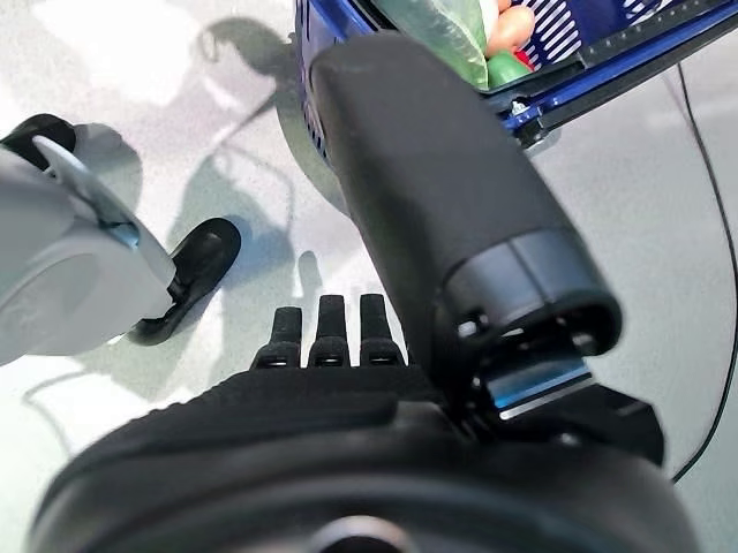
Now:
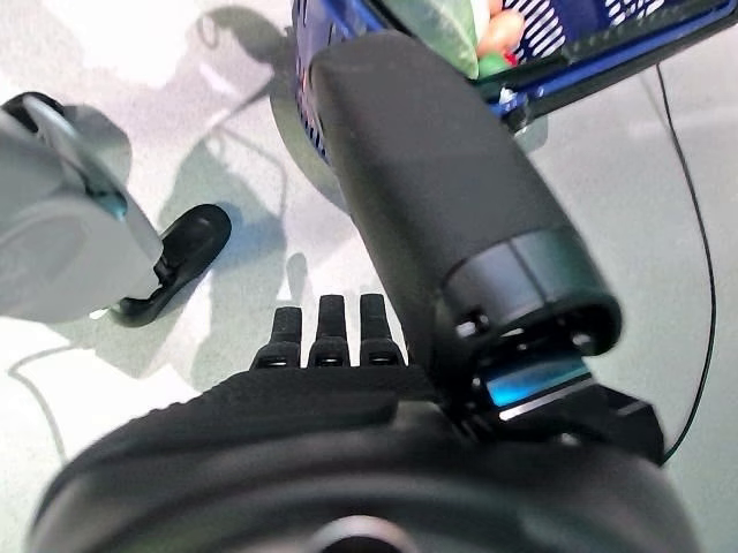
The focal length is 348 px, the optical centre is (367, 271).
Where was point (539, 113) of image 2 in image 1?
[553, 124]
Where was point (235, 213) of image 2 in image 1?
[245, 227]
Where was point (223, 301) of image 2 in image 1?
[235, 316]
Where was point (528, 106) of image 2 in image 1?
[542, 118]
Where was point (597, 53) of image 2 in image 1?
[615, 55]
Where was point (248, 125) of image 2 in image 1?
[256, 136]
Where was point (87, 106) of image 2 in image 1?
[96, 125]
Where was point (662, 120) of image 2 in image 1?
[681, 110]
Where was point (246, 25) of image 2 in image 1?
[250, 35]
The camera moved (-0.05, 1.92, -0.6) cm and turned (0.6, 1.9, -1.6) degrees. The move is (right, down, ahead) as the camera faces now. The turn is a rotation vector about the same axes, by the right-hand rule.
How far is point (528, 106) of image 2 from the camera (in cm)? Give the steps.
Match in image 1: (542, 118)
Lens distortion: small
With the camera's turn undone = (542, 118) rotated by (-0.6, -1.9, 1.6) degrees = (531, 129)
Shift in y = 129 - 106 = 23 px
Pixels from centre = 129 - 271 = -142 px
Depth = (focal length * move down - pixels from centre * move ahead) / shift = (348 * 1.92 - (-142) * (-0.6)) / 23 = (668.16 - 85.2) / 23 = 582.96 / 23 = 25.3 cm
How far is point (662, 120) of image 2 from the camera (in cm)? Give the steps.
Match in image 1: (681, 110)
Lens distortion: small
With the camera's turn undone = (681, 110) rotated by (-0.6, -1.9, 1.6) degrees = (663, 127)
Shift in y = 127 - 120 = 7 px, too small to triangulate
Estimated depth ~ 78.0 cm
